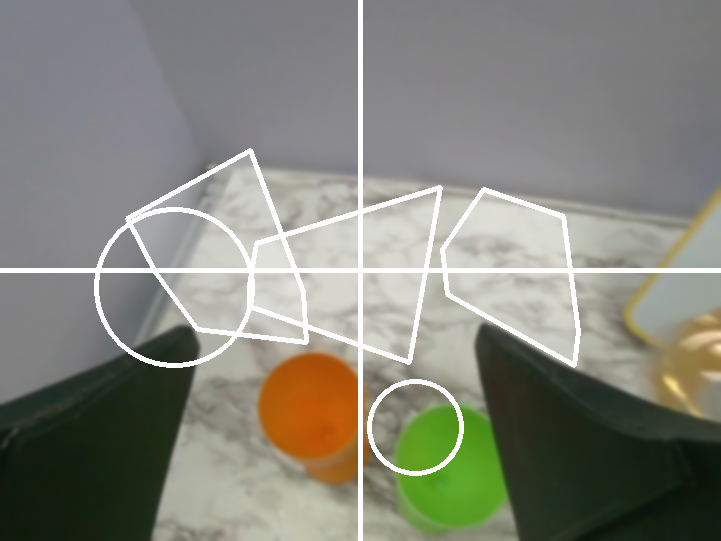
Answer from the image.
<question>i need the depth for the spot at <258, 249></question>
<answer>about 64 cm</answer>
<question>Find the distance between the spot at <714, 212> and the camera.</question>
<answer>about 46 cm</answer>
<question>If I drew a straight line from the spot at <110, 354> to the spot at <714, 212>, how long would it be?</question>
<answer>about 69 cm</answer>
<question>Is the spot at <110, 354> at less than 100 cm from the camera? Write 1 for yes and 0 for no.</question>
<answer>1</answer>
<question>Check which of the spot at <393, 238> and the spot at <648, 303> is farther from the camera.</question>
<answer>the spot at <393, 238></answer>
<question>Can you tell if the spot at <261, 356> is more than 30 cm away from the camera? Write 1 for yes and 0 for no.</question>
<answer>1</answer>
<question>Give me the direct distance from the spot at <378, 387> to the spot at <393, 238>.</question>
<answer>about 21 cm</answer>
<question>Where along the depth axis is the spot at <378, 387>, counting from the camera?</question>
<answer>about 53 cm</answer>
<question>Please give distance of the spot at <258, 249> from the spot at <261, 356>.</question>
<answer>about 16 cm</answer>
